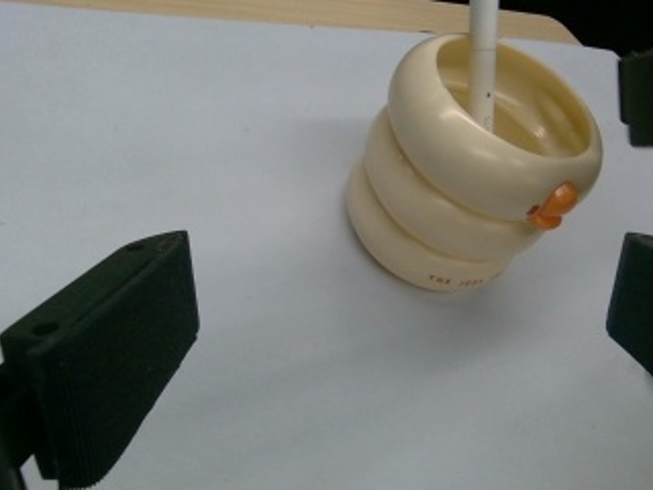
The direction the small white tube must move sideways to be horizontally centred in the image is left.
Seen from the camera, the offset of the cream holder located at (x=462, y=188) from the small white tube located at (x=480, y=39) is 1 centimetre left, 7 centimetres down and 2 centimetres back.
